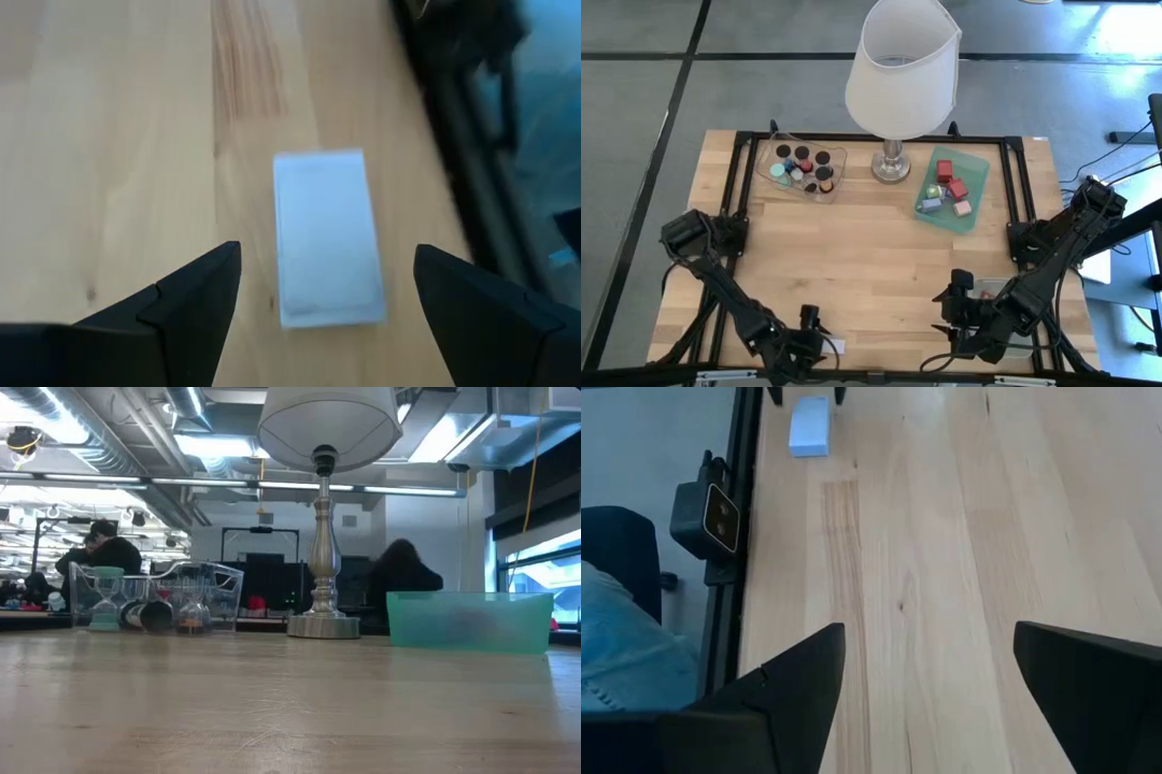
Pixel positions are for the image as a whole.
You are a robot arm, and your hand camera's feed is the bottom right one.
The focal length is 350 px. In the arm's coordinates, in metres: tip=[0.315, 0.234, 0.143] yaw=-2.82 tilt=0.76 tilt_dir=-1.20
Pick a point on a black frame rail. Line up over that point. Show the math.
Black frame rail: pixel (728, 615)
Spot straight below the gripper: (925, 689)
Gap right in the image ≈ -0.152 m
Gap up in the image ≈ 0.054 m
Image right, in the arm's axes = (cos(yaw), sin(yaw)) = (cos(-2.82), sin(-2.82)) = (-0.949, -0.316)
Image up, in the arm's axes = (-sin(yaw), cos(yaw)) = (0.316, -0.949)
Move = gap right · image right + gap up · image up = -0.152 · (-0.949, -0.316) + 0.054 · (0.316, -0.949) = (0.161, -0.003) m
Goal = tip + move = (0.315, 0.234) + (0.161, -0.003) = (0.476, 0.231) m
Length of the move = √(0.161² + (-0.003)²) = 0.161 m
Lined up before moving (within 0.02 m)? 0.161 ≥ 0.02, so no
